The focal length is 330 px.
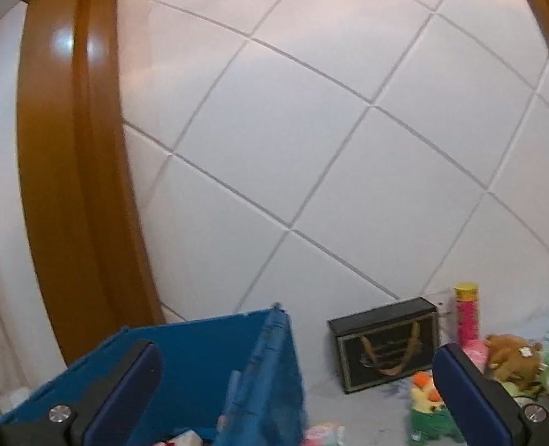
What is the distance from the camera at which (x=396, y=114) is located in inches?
33.48

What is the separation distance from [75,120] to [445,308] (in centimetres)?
125.2

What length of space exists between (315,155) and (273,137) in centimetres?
13.0

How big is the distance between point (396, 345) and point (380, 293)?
0.597 feet

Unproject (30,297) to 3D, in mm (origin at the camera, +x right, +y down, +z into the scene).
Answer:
(-1060, 288, 1093)

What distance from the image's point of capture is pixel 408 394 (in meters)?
0.68

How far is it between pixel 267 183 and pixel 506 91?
822 mm

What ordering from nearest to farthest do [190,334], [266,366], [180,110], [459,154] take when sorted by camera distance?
[266,366]
[190,334]
[459,154]
[180,110]

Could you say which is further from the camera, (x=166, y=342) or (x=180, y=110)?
(x=180, y=110)

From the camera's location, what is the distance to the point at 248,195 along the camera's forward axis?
92.4 centimetres

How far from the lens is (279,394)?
0.41 m

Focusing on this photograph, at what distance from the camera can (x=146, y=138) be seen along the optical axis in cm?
95.5

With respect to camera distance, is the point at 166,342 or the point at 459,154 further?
the point at 459,154

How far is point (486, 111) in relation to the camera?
805 millimetres

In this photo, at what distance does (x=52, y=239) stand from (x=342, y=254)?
89.1 cm

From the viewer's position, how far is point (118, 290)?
858 millimetres

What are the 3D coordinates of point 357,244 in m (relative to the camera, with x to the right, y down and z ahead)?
(0.231, 0.058, 0.891)

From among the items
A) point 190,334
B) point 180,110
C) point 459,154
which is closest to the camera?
point 190,334

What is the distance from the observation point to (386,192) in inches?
34.28

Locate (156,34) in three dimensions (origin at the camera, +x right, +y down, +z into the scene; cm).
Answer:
(-40.4, -64.6, 92.9)

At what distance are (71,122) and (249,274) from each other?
0.72 metres

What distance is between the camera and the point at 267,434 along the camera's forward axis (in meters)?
0.32

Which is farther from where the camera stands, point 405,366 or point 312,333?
point 312,333
